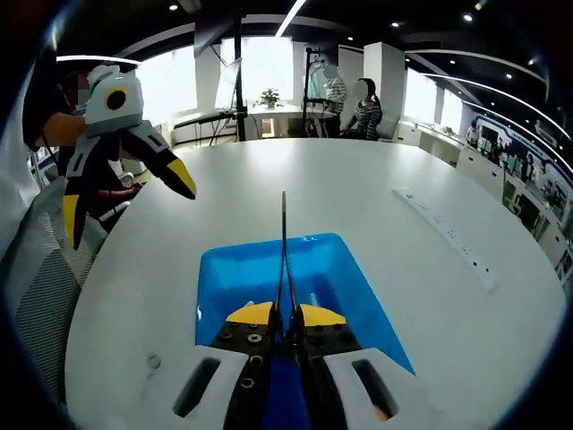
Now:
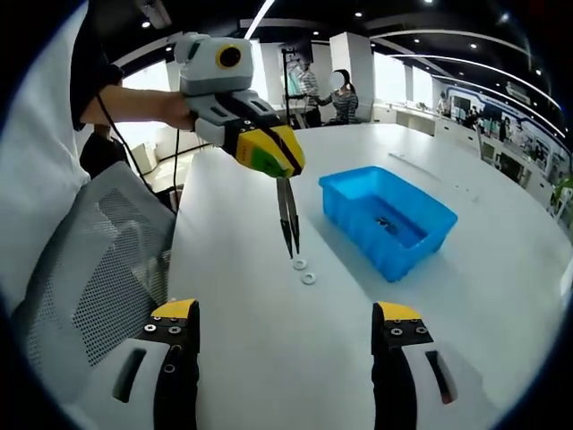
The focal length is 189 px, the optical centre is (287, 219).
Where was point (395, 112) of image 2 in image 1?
[420, 132]
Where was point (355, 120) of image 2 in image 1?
[375, 135]
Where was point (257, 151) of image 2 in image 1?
moved
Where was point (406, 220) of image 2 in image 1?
hidden
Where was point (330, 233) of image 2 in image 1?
hidden
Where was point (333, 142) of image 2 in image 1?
[323, 162]
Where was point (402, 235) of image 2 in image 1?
hidden
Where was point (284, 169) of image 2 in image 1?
moved
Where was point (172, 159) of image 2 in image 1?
[186, 145]
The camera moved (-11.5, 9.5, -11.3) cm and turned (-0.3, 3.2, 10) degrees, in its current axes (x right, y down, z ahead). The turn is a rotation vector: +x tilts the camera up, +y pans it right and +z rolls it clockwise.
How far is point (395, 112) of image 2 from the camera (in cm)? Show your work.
Match in image 1: (420, 132)
Lens distortion: too large to triangulate
Estimated depth ≈ 232.0 cm
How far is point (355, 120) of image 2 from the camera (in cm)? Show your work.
Match in image 1: (375, 135)
Lens distortion: too large to triangulate
Estimated depth ≈ 197.9 cm
